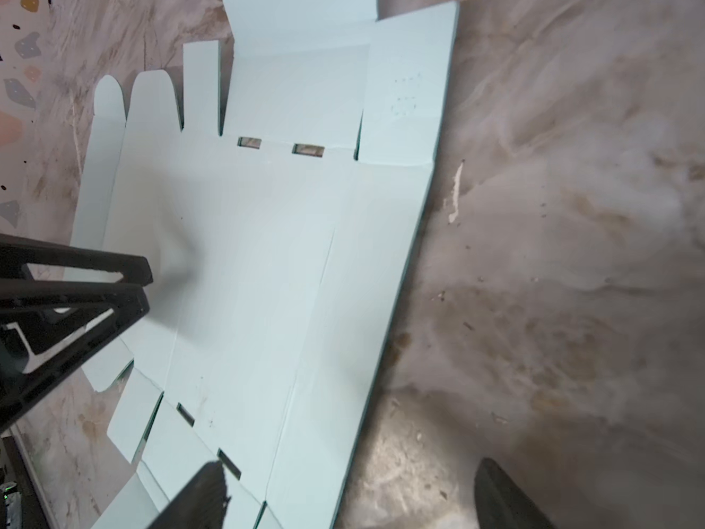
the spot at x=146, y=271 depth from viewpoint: 22 centimetres.
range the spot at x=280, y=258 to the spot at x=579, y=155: 12 centimetres.
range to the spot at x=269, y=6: 17 centimetres.
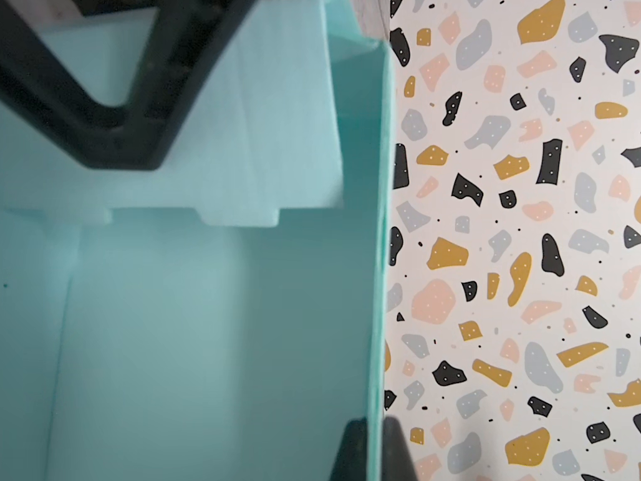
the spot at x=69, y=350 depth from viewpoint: 15 centimetres.
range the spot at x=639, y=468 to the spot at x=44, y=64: 66 centimetres.
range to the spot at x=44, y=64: 7 centimetres.
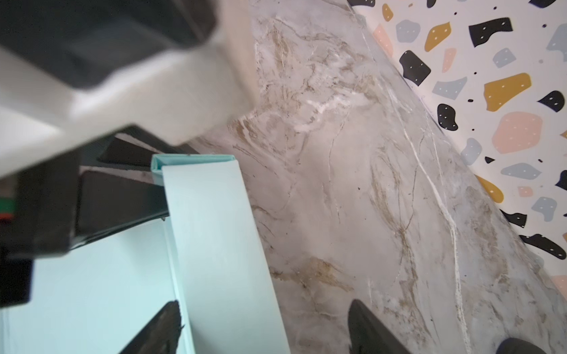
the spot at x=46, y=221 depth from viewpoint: 6 centimetres.
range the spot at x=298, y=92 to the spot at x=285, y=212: 15 centimetres.
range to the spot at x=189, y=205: 10 centimetres.
